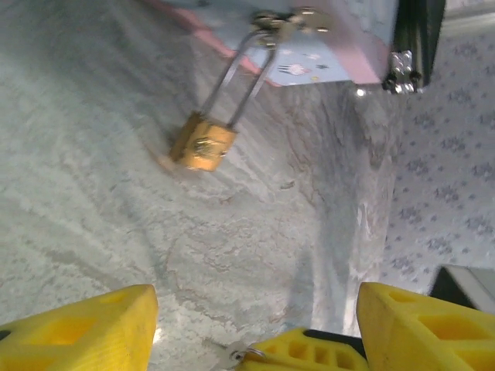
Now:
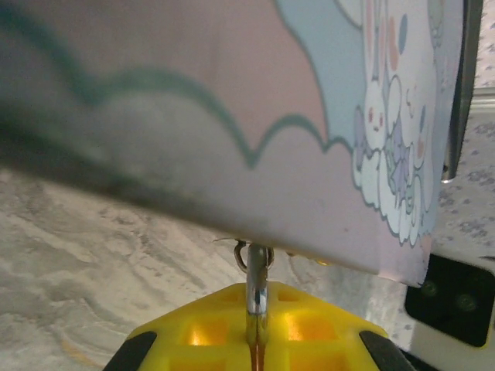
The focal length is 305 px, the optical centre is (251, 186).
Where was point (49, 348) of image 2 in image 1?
[138, 145]
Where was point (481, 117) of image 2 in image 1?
[458, 38]
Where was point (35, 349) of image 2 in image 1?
[131, 142]
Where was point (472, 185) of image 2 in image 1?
[451, 105]
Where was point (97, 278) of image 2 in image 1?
[159, 105]
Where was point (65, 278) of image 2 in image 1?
[142, 99]
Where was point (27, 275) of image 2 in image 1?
[122, 90]
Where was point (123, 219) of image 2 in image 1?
[170, 66]
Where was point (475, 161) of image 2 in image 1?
[453, 81]
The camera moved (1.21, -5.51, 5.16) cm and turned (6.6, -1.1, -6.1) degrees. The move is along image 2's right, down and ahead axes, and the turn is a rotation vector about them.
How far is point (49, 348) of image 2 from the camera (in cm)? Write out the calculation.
Same point in image 1: (138, 145)
Lens distortion: small
Corrected for the turn = (138, 145) rotated by (-6.6, 1.1, 6.1) degrees = (149, 169)
Shift in y = 169 - 348 = -179 px
Pixels from centre = 169 - 186 = -17 px
Depth = (focal length * move down - pixels from centre * move ahead) / shift = (305 * (-5.51) - (-17) * 5.16) / (-179) = (-1680.55 - (-87.72)) / (-179) = -1592.83 / (-179) = 8.9 cm
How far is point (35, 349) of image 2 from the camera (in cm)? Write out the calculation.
Same point in image 1: (131, 142)
Lens distortion: small
Corrected for the turn = (131, 142) rotated by (-6.6, 1.1, 6.1) degrees = (142, 166)
Shift in y = 166 - 349 = -183 px
Pixels from centre = 166 - 186 = -20 px
Depth = (focal length * move down - pixels from centre * move ahead) / shift = (305 * (-5.51) - (-20) * 5.16) / (-183) = (-1680.55 - (-103.2)) / (-183) = -1577.35 / (-183) = 8.6 cm
